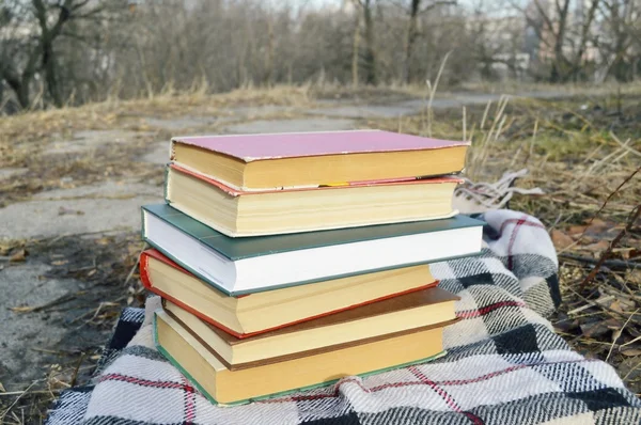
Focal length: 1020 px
The stack of books has a width of 26 cm.
Measured end to end, the book at (302, 249) is approximately 25 cm.
From the viewpoint of this photo, the green book cover at (296, 239) is 76 cm away.
The book at (302, 249) sits 74 cm from the camera.
The real-world distance between the stack of books at (303, 258) and the book at (302, 249) is approximately 1 cm.
